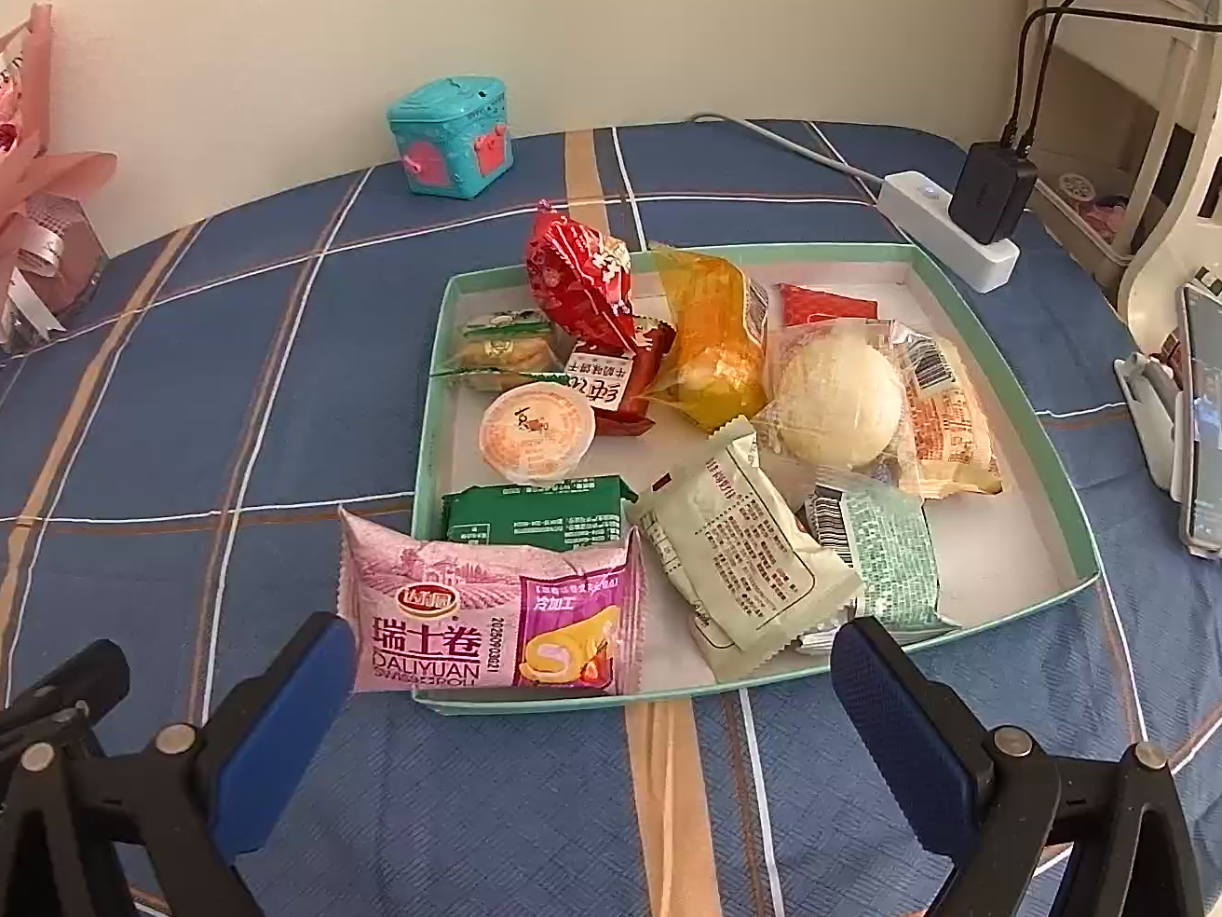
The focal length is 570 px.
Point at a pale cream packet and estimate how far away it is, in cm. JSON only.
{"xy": [733, 558], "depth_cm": 20.2}
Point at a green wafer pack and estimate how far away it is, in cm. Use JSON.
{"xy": [542, 516], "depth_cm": 22.1}
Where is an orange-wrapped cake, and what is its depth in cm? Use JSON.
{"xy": [714, 344], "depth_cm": 23.9}
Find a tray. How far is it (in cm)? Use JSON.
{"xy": [1036, 446], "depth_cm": 22.5}
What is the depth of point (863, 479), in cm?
20.8
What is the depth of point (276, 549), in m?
0.253
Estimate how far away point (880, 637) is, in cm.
8.8
